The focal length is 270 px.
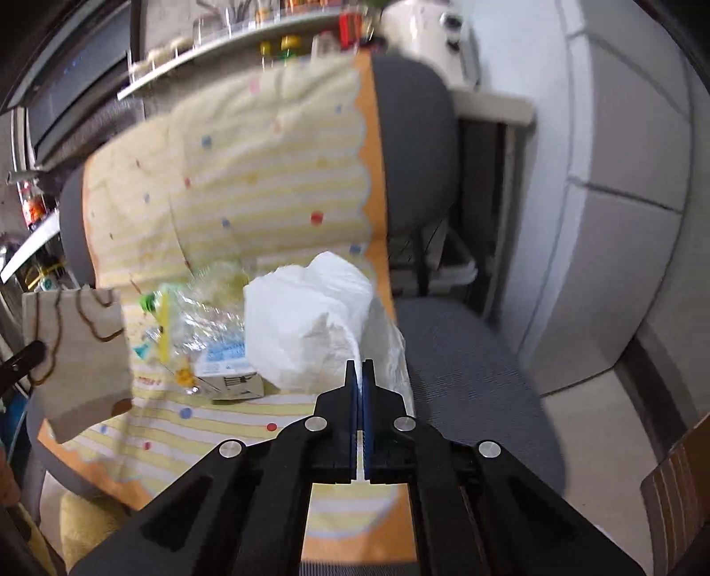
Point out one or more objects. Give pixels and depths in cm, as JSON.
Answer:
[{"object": "crumpled white paper tissue", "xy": [311, 328], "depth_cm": 13.2}, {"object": "grey office chair", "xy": [466, 355], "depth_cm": 26.6}, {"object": "small blue-and-white carton", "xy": [226, 368], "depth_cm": 23.4}]

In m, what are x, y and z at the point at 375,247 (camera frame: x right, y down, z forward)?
(0.024, -0.074, 0.369)

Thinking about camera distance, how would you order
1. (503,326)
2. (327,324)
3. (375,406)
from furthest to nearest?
(503,326) → (327,324) → (375,406)

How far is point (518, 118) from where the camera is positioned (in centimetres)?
33.8

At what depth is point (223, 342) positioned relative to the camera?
267 mm

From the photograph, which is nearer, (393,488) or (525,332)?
(393,488)

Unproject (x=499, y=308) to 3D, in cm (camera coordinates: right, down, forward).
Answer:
(37.8, 1.6, 66.0)

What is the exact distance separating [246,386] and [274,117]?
0.319m

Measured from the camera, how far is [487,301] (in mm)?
613

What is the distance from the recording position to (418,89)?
0.875 ft

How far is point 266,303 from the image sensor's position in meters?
0.161

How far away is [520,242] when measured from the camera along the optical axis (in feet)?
1.705

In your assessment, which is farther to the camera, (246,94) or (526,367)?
(526,367)

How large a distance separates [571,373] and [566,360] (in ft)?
0.378

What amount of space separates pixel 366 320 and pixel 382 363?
0.078 feet

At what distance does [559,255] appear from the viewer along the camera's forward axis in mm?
389

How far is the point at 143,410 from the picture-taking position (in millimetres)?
224

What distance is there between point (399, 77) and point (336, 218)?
0.214 metres
